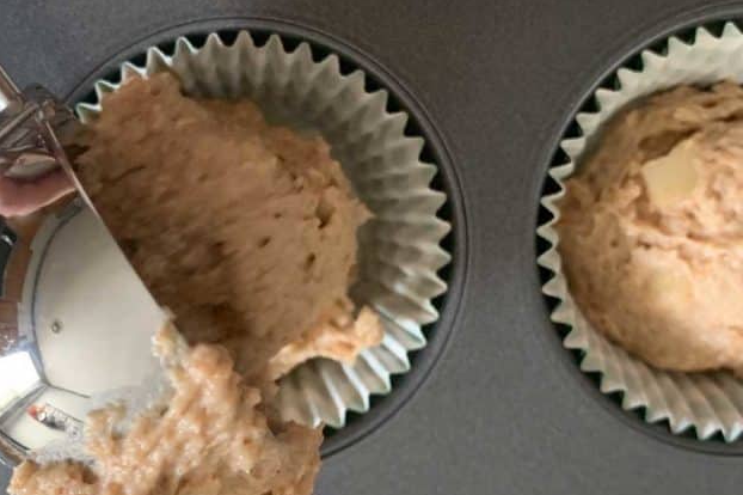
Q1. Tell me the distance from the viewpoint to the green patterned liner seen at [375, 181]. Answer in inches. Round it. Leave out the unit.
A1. 12

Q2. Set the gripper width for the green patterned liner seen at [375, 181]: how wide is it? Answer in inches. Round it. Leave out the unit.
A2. 3

